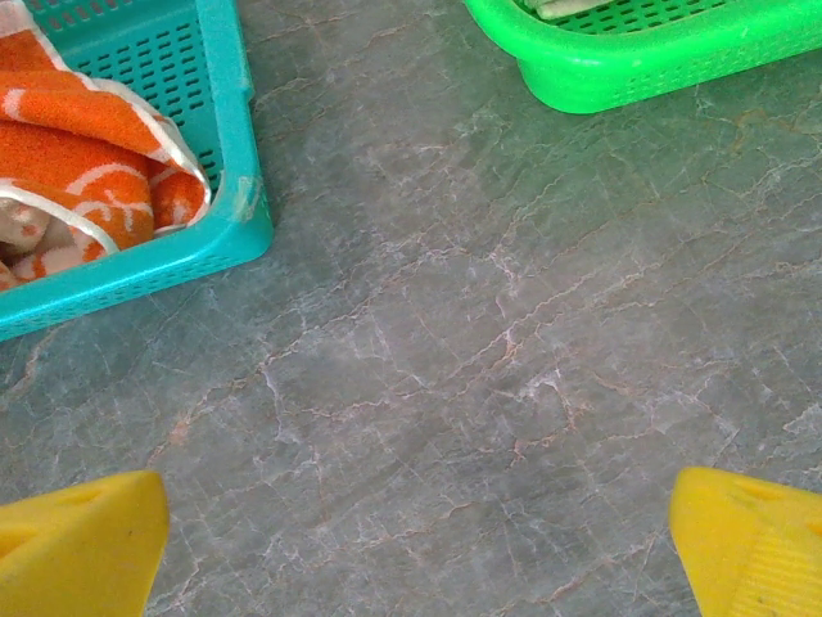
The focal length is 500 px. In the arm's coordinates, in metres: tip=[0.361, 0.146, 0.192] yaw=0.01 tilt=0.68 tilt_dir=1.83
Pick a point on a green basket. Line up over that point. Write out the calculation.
Green basket: at (614, 54)
Where the gripper would land: (483, 437)
Error right in the image ≈ 0.059 m
Error up in the image ≈ 0.143 m
Image right, in the arm's axes = (cos(yaw), sin(yaw)) = (cos(0.01), sin(0.01)) = (1.000, 0.010)
Image up, in the arm's axes = (-sin(yaw), cos(yaw)) = (-0.010, 1.000)
Move = error right × image right + error up × image up = 0.059 × (1.000, 0.010) + 0.143 × (-0.010, 1.000) = (0.058, 0.144) m
Target = tip + move = (0.361, 0.146) + (0.058, 0.144) = (0.419, 0.290) m
Distance to move = √(0.058² + 0.144²) = 0.155 m
Lined up already (within 0.02 m)? 0.155 ≥ 0.02, so no
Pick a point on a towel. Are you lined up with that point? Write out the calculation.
Towel: at (100, 176)
Where the gripper would land: (483, 437)
Error right in the image ≈ -0.201 m
Error up in the image ≈ 0.141 m
Image right, in the arm's axes = (cos(yaw), sin(yaw)) = (cos(0.01), sin(0.01)) = (1.000, 0.010)
Image up, in the arm's axes = (-sin(yaw), cos(yaw)) = (-0.010, 1.000)
Move = error right × image right + error up × image up = -0.201 × (1.000, 0.010) + 0.141 × (-0.010, 1.000) = (-0.202, 0.139) m
Target = tip + move = (0.361, 0.146) + (-0.202, 0.139) = (0.159, 0.285) m
Distance to move = √((-0.202)² + 0.139²) = 0.245 m
Lined up (within 0.02 m)? 0.245 ≥ 0.02, so no
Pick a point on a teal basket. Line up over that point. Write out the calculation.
Teal basket: at (175, 50)
Where the gripper would land: (483, 437)
Error right in the image ≈ -0.197 m
Error up in the image ≈ 0.251 m
Image right, in the arm's axes = (cos(yaw), sin(yaw)) = (cos(0.01), sin(0.01)) = (1.000, 0.010)
Image up, in the arm's axes = (-sin(yaw), cos(yaw)) = (-0.010, 1.000)
Move = error right × image right + error up × image up = -0.197 × (1.000, 0.010) + 0.251 × (-0.010, 1.000) = (-0.200, 0.249) m
Target = tip + move = (0.361, 0.146) + (-0.200, 0.249) = (0.161, 0.395) m
Distance to move = √((-0.200)² + 0.249²) = 0.319 m
Lined up already (within 0.02 m)? 0.319 ≥ 0.02, so no
